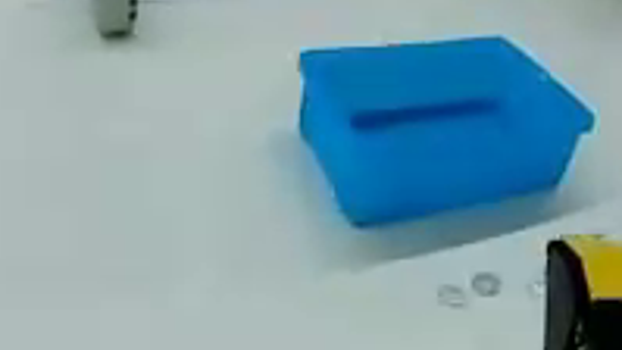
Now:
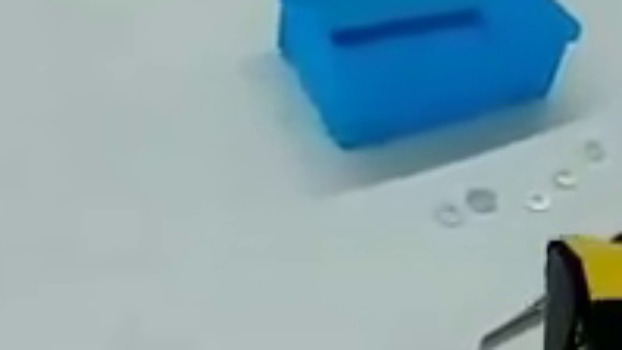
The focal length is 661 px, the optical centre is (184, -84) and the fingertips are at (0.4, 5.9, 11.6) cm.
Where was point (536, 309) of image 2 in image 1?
out of view
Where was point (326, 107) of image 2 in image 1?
[341, 187]
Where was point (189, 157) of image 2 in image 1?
[205, 224]
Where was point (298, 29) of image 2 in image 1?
[319, 110]
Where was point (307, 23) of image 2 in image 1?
[329, 105]
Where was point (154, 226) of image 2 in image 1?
[167, 285]
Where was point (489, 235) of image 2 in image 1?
[491, 317]
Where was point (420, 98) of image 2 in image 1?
[434, 182]
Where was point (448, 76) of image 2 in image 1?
[463, 162]
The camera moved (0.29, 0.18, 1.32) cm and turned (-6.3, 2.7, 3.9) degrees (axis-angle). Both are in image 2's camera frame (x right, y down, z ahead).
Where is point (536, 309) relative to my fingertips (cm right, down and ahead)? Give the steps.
In image 1: out of view, so can't triangulate
Estimated depth: about 22.9 cm
Right of the camera: about 15.9 cm
Down from the camera: about 17.8 cm
Offset = (right, down, depth) - fingertips = (15.9, 17.8, 22.9) - (0.4, 5.9, 11.6) = (15.5, 11.9, 11.3) cm
Between the fingers? no
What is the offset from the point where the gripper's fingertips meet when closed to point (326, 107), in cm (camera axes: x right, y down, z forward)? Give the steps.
In image 1: (341, 187)
Lens distortion: too large to triangulate
Estimated depth: about 34.5 cm
Right of the camera: about 7.8 cm
Down from the camera: about 10.5 cm
Offset = (right, down, depth) - fingertips = (7.8, 10.5, 34.5) - (0.4, 5.9, 11.6) = (7.4, 4.6, 22.9) cm
Between the fingers? no
